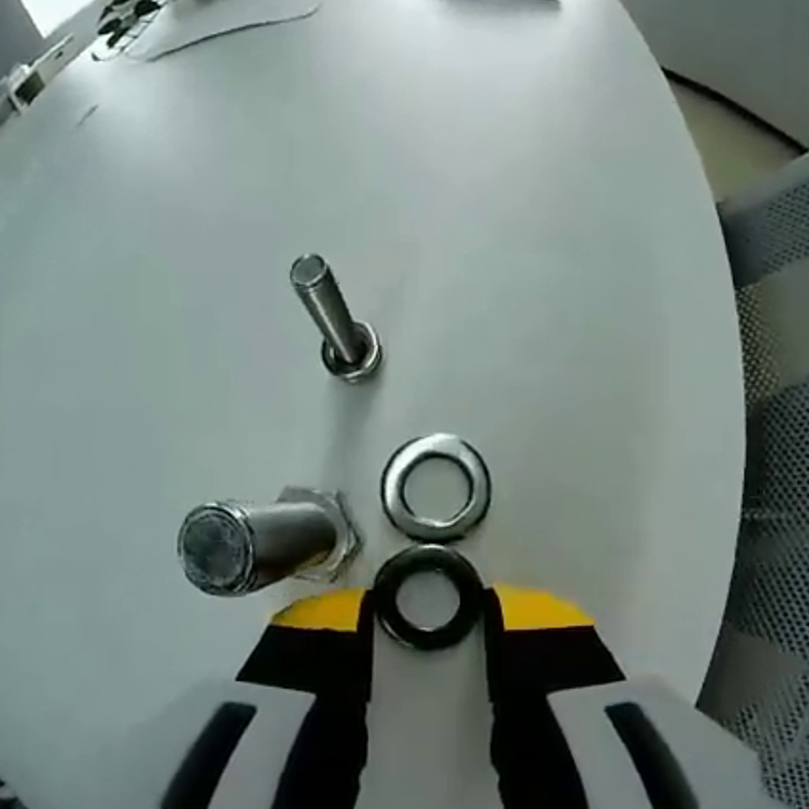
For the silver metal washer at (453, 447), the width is 4 centimeters.
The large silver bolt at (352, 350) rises 6 centimeters from the table.
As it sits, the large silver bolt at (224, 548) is 7 centimeters tall.
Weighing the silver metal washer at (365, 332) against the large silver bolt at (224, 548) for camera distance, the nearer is the large silver bolt.
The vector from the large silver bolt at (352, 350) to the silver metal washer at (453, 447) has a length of 5 centimeters.
